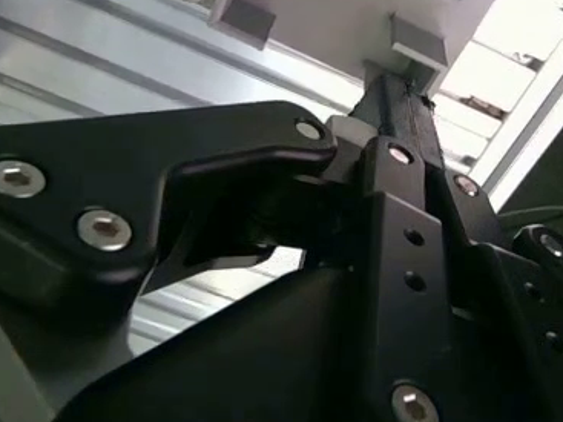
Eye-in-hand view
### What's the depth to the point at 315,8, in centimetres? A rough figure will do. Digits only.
34

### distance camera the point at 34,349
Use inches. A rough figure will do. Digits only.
3

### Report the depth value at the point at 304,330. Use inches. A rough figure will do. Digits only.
3

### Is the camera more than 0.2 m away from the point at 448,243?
No

